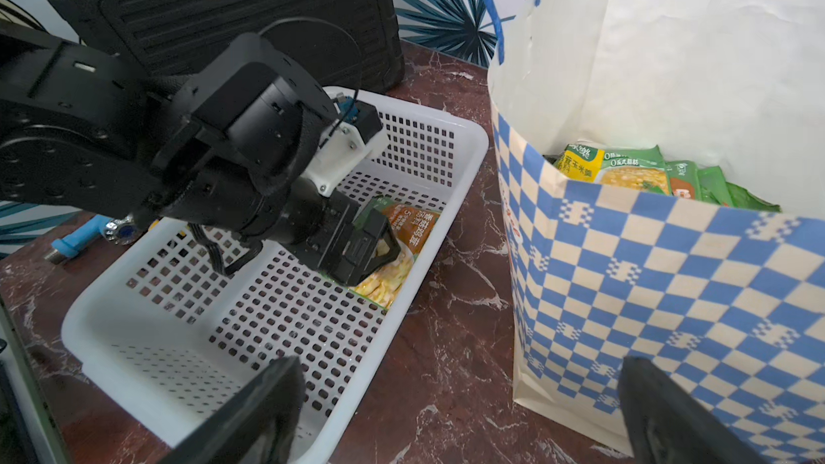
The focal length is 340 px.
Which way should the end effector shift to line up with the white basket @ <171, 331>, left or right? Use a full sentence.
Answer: With respect to the fingers, the white basket @ <171, 331> is located on the left.
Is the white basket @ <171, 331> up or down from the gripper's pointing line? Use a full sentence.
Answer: In the end effector's frame, pointing straight at the white basket @ <171, 331> requires the gripper to move down.
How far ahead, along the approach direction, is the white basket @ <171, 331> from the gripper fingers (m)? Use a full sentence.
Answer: For the fingertips to be even with the white basket @ <171, 331>, the arm must advance 0.174 m.
